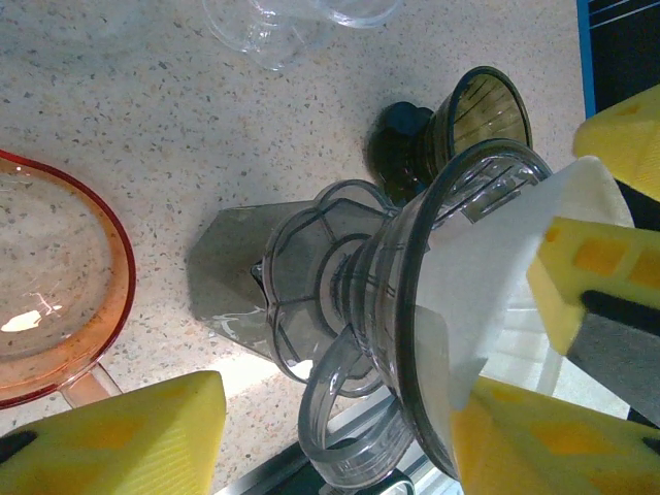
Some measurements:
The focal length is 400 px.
| farther target (pixel <629, 347>, pixel <480, 25>) | pixel <480, 25> |
| viewer distance to pixel <654, 283> | 8 cm |
| distance from camera to pixel <423, 68> | 36 cm |
| d(pixel <251, 450>, pixel <480, 25>) | 44 cm |
| pixel <654, 283>–pixel <85, 128> distance | 24 cm |
